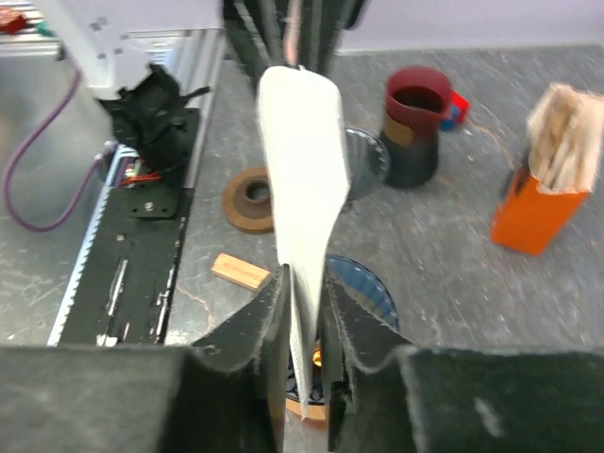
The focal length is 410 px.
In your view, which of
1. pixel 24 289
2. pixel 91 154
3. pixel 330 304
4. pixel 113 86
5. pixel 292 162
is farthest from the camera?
pixel 91 154

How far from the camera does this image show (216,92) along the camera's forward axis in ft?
2.170

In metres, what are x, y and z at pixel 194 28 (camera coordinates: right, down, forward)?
(-0.197, -0.365, 0.754)

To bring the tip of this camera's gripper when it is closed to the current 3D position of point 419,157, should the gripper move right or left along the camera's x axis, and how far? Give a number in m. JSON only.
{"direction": "right", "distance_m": 0.141}

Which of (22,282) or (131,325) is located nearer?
(131,325)

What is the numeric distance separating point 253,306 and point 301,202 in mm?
39

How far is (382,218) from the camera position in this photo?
0.515 metres

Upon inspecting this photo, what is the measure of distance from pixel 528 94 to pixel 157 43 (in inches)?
24.91

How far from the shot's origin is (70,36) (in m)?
0.392

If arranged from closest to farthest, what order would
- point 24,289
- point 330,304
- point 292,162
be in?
point 330,304, point 292,162, point 24,289

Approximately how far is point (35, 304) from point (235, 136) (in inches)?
13.30

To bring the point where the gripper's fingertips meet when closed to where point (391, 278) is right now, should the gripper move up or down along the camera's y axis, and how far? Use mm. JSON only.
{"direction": "down", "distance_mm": 44}

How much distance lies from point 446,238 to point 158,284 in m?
0.353

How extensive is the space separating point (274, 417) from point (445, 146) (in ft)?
1.798

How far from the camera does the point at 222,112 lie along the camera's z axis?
2.087 feet

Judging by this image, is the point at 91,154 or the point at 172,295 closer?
the point at 172,295

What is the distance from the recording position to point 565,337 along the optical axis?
422 millimetres

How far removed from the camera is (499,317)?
438 mm

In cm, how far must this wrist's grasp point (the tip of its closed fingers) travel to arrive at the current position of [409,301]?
33.7

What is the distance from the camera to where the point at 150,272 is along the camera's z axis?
49.9cm

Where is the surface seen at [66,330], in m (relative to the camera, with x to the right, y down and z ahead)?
(-0.269, 0.119, 0.467)

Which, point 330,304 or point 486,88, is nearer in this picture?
point 330,304

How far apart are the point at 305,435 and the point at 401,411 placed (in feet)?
1.327

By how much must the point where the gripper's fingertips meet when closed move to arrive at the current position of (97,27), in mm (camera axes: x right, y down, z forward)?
(-200, -211, 250)

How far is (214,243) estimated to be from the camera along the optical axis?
1.688ft

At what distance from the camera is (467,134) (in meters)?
0.575

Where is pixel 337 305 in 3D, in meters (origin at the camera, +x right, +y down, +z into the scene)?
(0.009, 0.020, 0.102)
